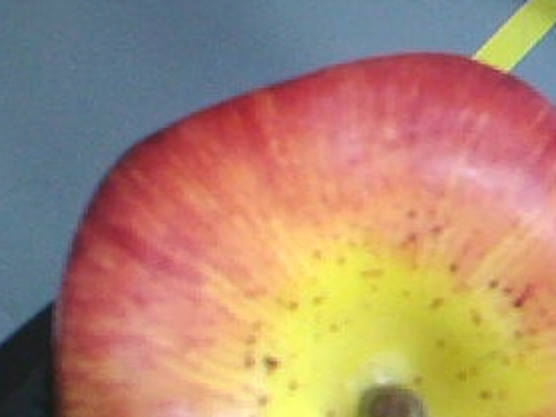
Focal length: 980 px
As seen in the photo, which lies farther from the camera: point (30, 134) or point (553, 214)?
Answer: point (30, 134)
Range to point (451, 138)?
Answer: ~10.3 cm
How far away from the viewer does point (415, 238) sit?
Answer: ~10.1 cm
